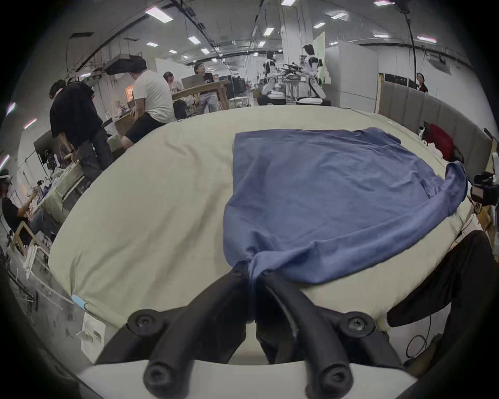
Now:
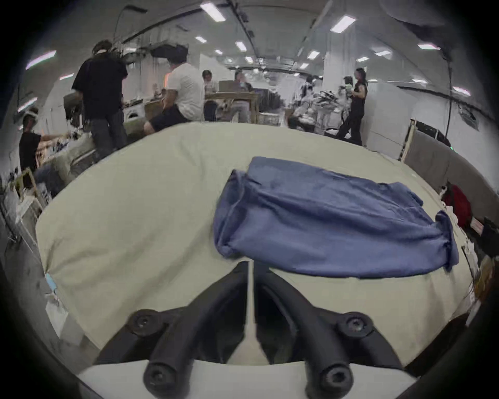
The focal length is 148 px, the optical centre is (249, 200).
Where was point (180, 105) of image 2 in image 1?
[151, 112]
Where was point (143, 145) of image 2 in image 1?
[128, 155]
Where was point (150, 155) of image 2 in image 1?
[140, 159]
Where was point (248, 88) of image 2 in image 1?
[212, 78]
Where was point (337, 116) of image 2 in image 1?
[305, 85]
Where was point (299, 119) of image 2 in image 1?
[268, 96]
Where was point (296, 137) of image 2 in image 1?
[270, 110]
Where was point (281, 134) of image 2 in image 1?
[255, 111]
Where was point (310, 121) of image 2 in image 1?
[280, 95]
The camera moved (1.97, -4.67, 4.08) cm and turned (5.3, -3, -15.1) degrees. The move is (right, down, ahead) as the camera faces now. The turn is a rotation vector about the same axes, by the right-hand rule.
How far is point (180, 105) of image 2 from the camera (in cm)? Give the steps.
Same point in image 1: (151, 112)
Lens distortion: too large to triangulate
Depth by eye ≈ 114.5 cm
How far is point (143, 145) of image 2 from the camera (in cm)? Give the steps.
Same point in image 1: (128, 155)
Lens distortion: too large to triangulate
Depth by eye ≈ 55.9 cm
